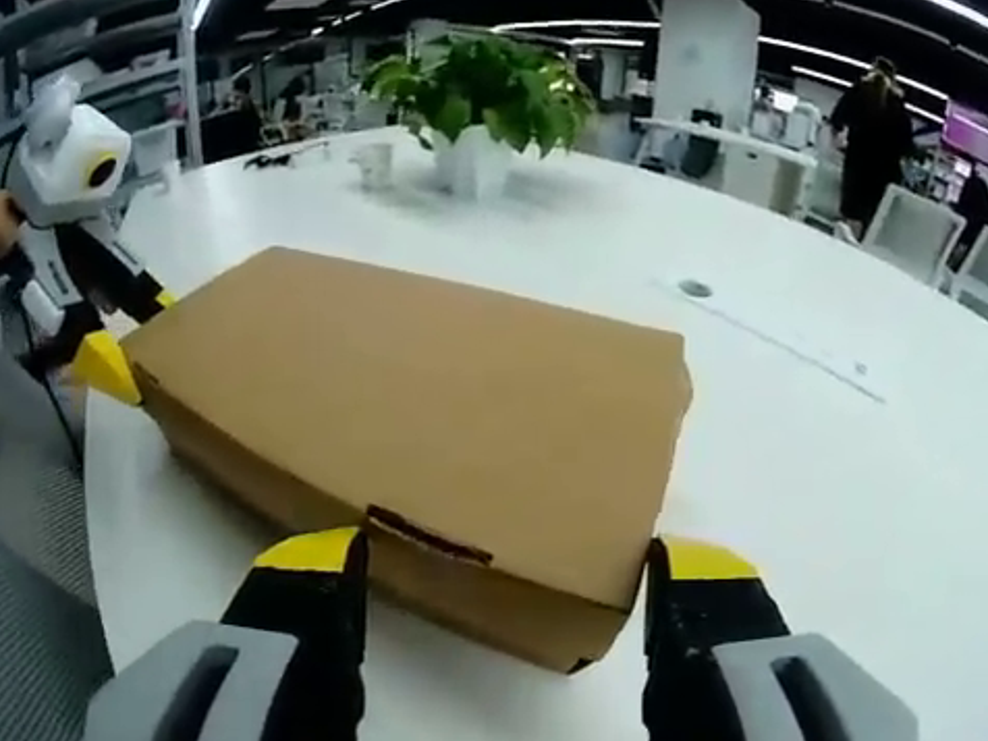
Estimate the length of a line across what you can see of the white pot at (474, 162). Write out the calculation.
True size ≈ 13.7 cm
Edge pixels: (435, 169), (511, 158)
Size in the image = √((511 - 435)² + (169 - 158)²) = 77 px
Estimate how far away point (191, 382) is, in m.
0.164
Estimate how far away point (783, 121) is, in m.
4.151
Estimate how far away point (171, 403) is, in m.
0.162
